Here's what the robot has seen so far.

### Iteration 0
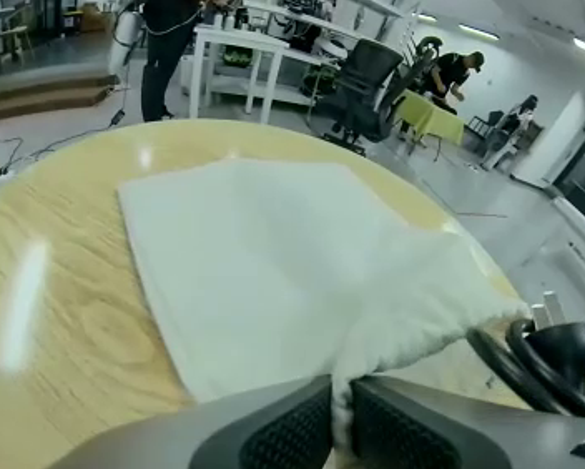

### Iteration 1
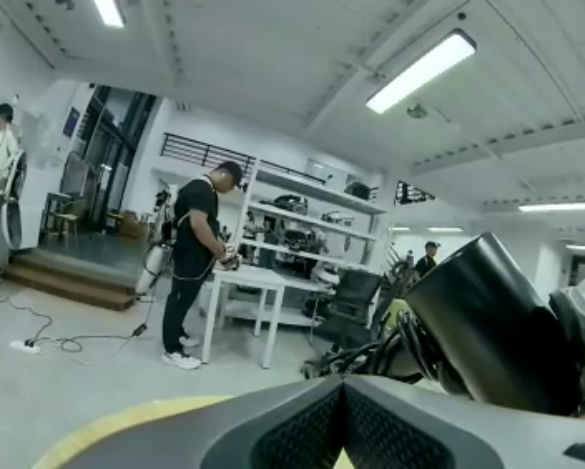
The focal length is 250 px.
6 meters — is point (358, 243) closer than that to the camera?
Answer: Yes.
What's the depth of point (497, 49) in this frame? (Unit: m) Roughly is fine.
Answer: 1.4 meters.
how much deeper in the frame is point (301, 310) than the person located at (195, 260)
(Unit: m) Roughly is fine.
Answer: 1.7 meters.
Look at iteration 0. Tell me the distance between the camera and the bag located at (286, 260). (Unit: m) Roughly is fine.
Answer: 0.2 meters.
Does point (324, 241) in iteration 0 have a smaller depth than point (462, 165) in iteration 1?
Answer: Yes.
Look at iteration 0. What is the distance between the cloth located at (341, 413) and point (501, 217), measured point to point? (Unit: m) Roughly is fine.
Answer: 3.3 meters.
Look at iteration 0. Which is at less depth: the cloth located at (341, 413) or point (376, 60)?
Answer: The cloth located at (341, 413).
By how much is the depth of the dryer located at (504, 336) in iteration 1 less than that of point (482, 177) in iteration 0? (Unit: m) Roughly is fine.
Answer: 3.1 meters.
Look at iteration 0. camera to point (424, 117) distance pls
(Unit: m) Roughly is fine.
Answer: 2.5 meters.
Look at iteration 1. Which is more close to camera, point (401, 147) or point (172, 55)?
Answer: Point (172, 55).
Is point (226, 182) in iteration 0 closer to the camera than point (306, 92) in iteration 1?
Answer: Yes.
